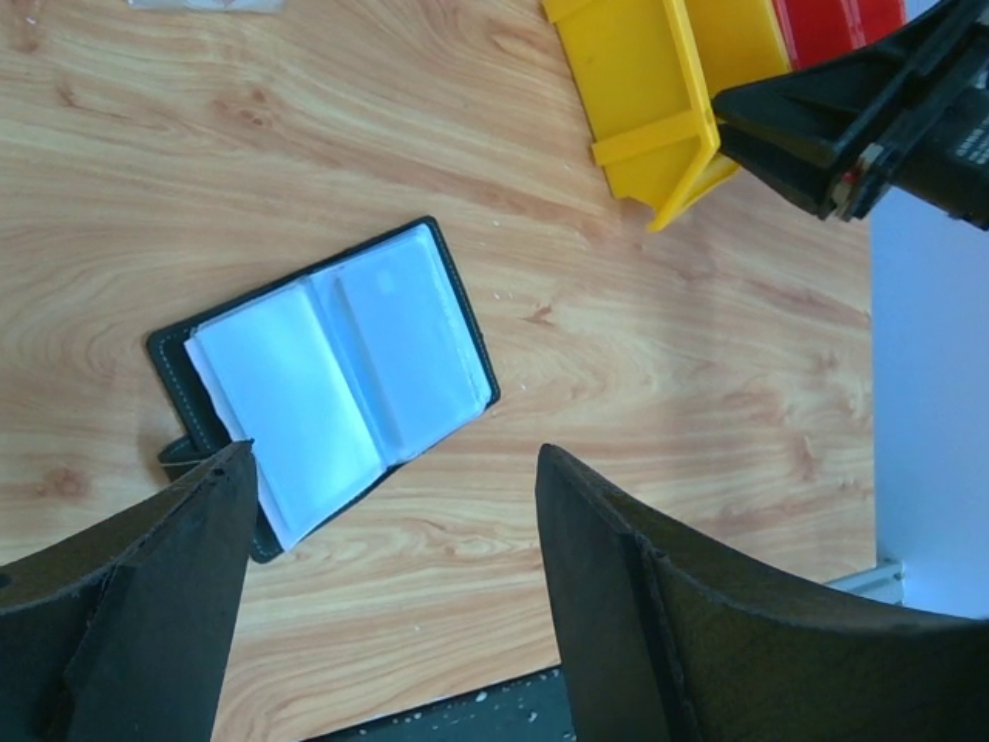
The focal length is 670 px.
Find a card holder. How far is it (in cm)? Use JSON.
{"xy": [382, 297], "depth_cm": 30.7}
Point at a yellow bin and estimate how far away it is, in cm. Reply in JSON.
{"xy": [660, 53], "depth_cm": 35.8}
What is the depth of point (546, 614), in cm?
38.3
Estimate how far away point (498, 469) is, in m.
0.36
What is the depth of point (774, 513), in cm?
55.0
